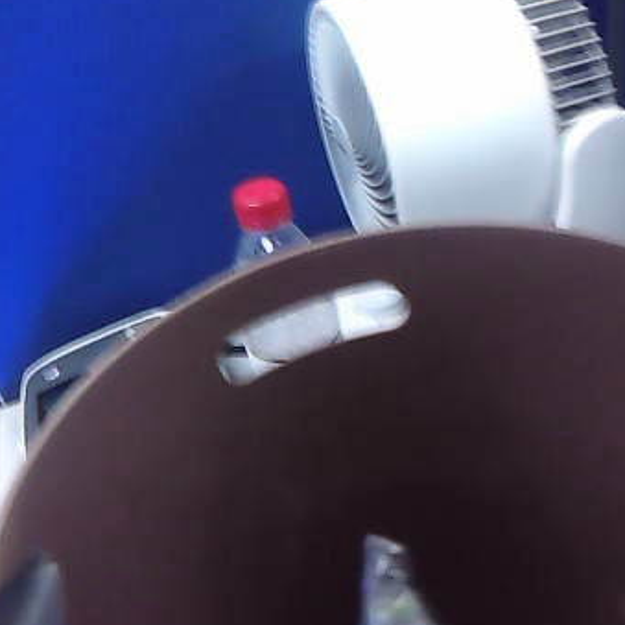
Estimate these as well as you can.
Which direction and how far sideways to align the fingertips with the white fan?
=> Right 99 millimetres
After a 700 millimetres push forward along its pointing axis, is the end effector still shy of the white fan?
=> No
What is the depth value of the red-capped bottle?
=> Roughly 490 millimetres
